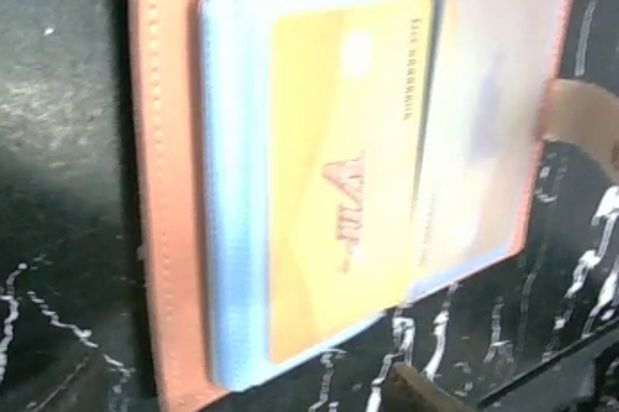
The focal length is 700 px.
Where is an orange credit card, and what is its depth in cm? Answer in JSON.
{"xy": [347, 65], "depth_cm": 16.0}
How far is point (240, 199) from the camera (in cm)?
15.4
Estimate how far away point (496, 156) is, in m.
0.218
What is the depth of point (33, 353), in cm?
15.2
